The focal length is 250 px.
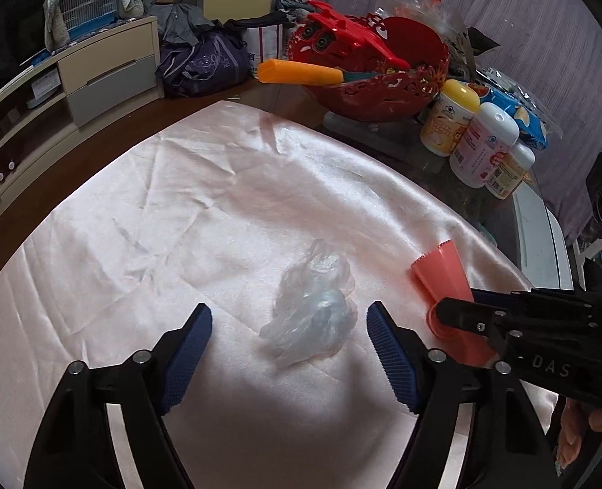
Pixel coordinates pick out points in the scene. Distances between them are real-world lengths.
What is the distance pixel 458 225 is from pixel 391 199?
65 millimetres

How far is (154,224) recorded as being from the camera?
0.162 meters

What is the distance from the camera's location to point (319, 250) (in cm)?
17.0

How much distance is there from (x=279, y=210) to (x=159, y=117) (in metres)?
1.103

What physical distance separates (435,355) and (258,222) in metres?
0.140

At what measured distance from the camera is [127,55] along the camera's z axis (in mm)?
667

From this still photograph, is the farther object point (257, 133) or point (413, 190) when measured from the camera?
point (257, 133)

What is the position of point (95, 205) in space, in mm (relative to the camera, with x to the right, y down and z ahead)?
(-177, -34, 161)

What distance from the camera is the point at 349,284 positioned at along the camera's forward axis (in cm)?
16.1

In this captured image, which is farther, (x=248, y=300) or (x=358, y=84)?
(x=358, y=84)

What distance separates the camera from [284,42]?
1147 mm

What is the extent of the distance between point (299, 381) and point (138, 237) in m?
0.145

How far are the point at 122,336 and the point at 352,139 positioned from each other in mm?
300

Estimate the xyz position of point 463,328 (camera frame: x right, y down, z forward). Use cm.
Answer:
(9.8, 5.0, 12.2)

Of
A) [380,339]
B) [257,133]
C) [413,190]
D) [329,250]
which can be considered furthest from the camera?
[257,133]

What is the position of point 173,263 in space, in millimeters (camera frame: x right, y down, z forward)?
(-84, 13, 149)

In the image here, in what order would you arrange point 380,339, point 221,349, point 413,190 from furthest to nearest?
point 413,190, point 221,349, point 380,339

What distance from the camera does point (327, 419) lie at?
11.5cm

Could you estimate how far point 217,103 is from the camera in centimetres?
25.4

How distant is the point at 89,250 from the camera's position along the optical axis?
140mm

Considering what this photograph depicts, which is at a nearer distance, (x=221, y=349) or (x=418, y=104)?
(x=221, y=349)

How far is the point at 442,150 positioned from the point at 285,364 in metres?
0.305

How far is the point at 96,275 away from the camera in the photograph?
0.434 feet
